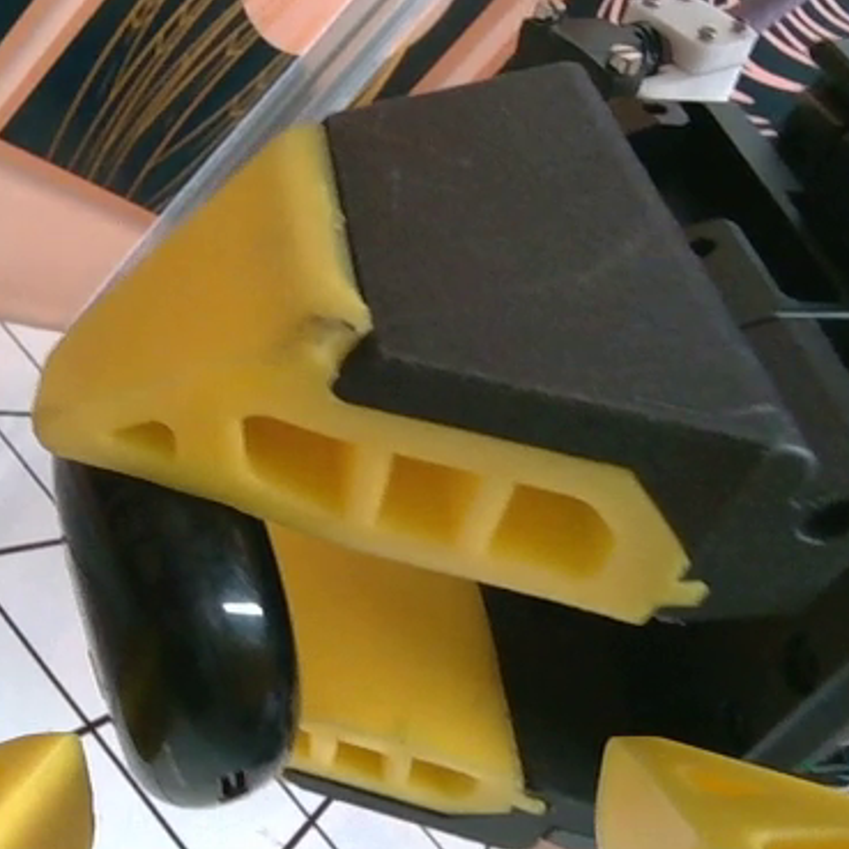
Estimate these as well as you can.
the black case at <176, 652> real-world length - 34 mm
